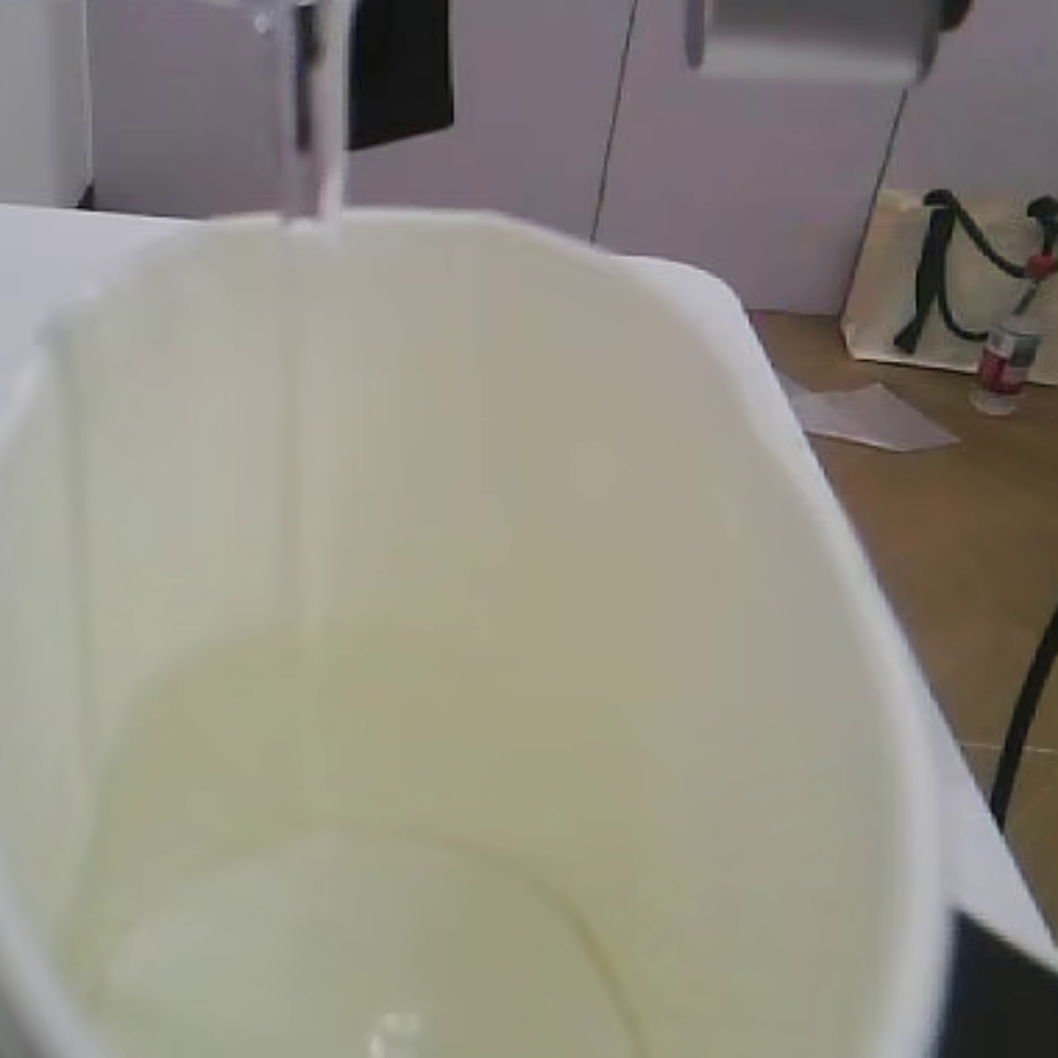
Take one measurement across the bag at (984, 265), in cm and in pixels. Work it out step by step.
Physical size ≈ 24.8 cm
Edges: (970, 371), (993, 203)
Apparent size = √((993 - 970)² + (371 - 203)²) = 170 px
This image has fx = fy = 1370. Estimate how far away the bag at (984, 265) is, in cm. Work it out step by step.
Depth = focal length · physical size / apparent size = 1370 · 24.8 / 170 = 199.9 cm
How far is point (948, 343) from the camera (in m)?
2.041
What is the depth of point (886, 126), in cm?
197.6
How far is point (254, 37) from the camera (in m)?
1.883
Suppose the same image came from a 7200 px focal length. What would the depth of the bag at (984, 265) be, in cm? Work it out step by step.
Depth = focal length · physical size / apparent size = 7200 · 24.8 / 170 = 1050.4 cm
